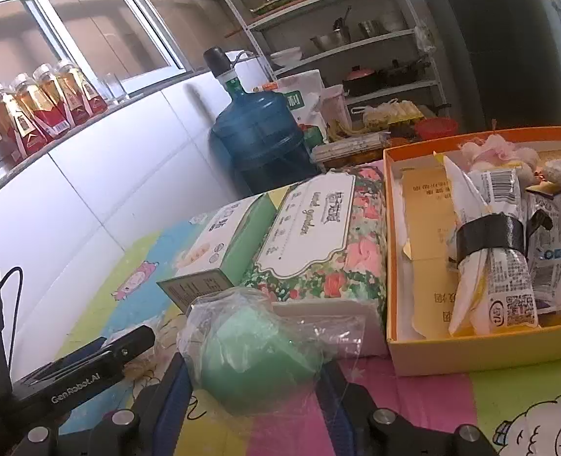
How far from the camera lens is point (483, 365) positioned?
11.1 centimetres

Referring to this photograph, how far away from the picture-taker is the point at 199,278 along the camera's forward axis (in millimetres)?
185

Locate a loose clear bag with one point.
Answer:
(258, 360)

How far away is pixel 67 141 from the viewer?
0.475m

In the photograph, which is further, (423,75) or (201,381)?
(423,75)

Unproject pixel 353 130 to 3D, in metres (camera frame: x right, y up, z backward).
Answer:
(0.333, 0.455, -1.302)

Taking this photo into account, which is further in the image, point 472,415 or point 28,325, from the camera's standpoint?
point 28,325

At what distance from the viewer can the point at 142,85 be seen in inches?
32.59

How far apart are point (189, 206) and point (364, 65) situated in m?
1.720

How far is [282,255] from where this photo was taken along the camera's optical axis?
168 millimetres

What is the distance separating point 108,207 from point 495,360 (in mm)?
638

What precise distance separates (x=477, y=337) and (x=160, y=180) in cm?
73.2

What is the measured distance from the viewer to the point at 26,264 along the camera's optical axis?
1.155 ft

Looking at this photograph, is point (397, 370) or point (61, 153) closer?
point (397, 370)

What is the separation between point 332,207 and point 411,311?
3.14 inches

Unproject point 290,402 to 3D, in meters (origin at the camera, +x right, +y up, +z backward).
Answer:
(0.004, -0.059, -0.090)

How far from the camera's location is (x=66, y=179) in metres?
0.462

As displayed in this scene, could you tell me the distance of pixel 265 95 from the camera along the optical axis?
0.909 m
